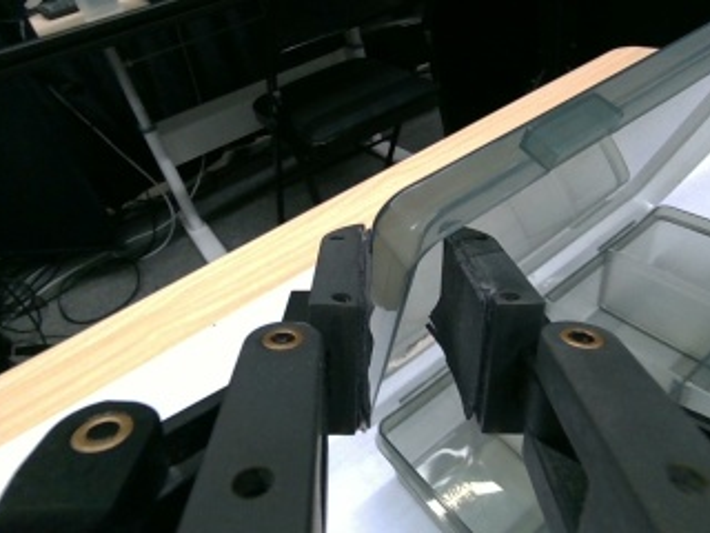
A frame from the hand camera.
depth of the point at (329,125)
Answer: 110.4 cm.
Check which of the point at (673,305) and the point at (254,300) is farther from the camera.
Answer: The point at (254,300).
Give the 3D distance separating the point at (18,236) and the point at (1,340).
Answer: 32.5 cm.
Camera-wise, the point at (207,354) or the point at (1,340), which is closer?
Answer: The point at (207,354).
In three-dimensional space, how far apart are the point at (103,369) and the point at (254,300)?
Answer: 11.0 cm.
Would you say the point at (18,236) is behind the point at (103,369), depth-wise, from the camera's view?
Answer: Yes.
